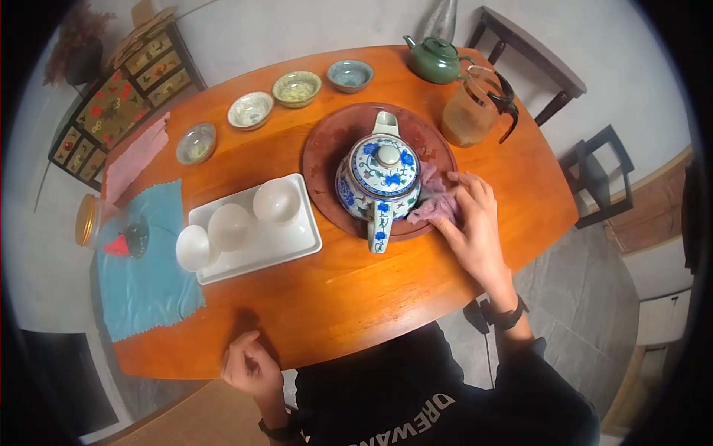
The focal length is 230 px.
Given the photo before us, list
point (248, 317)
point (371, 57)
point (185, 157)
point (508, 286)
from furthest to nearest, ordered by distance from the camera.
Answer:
point (371, 57), point (185, 157), point (248, 317), point (508, 286)

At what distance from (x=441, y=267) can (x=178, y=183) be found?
0.480m

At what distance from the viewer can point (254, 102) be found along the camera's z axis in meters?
0.361

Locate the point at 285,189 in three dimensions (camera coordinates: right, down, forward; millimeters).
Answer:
(-91, -38, 310)

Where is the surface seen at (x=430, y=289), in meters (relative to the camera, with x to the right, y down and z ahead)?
(0.118, 0.109, 0.314)

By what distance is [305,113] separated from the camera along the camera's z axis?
0.385 m

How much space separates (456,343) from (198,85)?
1.839m

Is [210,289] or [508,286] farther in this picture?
[210,289]

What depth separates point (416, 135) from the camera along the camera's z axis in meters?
0.368

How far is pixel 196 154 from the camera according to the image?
0.339 meters

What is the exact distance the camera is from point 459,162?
0.380 meters

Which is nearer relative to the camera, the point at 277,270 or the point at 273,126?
the point at 277,270

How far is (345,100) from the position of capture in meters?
0.400

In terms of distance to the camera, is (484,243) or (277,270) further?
(277,270)

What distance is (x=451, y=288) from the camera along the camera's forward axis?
12.47 inches

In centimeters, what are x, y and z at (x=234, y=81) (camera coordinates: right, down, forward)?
(-29.0, -33.5, 44.3)

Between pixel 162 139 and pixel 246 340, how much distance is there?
0.441m

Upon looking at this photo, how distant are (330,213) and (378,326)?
17.6 centimetres

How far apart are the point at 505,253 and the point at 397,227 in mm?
207

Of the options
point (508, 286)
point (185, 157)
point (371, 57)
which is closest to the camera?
point (508, 286)

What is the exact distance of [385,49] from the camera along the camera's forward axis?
452mm

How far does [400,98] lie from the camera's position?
40.7 cm

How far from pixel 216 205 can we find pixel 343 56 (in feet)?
1.370
